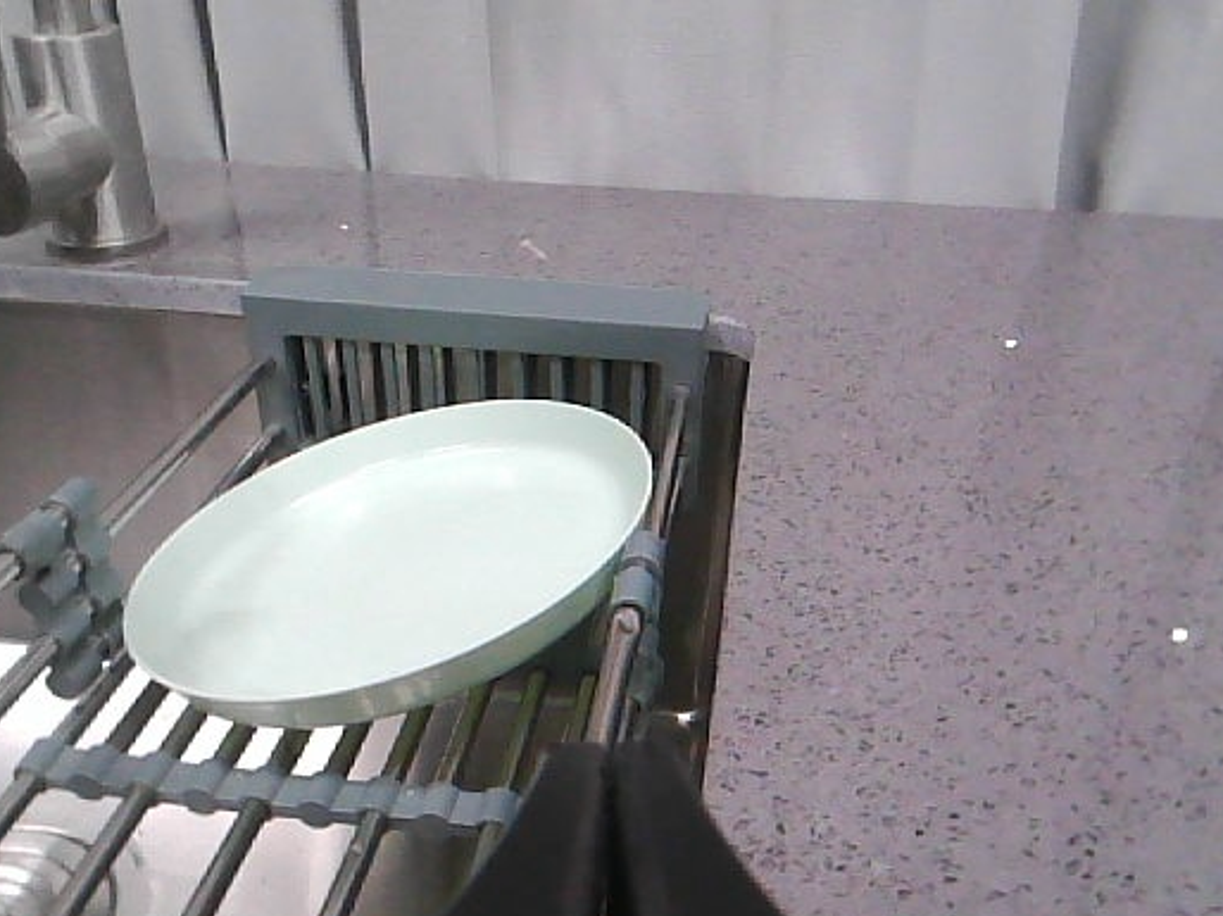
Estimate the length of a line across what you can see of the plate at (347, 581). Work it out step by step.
True span ≈ 16.9 cm
Opposite edges: (131, 654), (650, 481)
Span in the image = sqrt((650 - 131)^2 + (654 - 481)^2) = 547 px
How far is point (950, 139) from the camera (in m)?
0.590
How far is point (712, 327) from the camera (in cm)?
47.0
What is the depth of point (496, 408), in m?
0.465
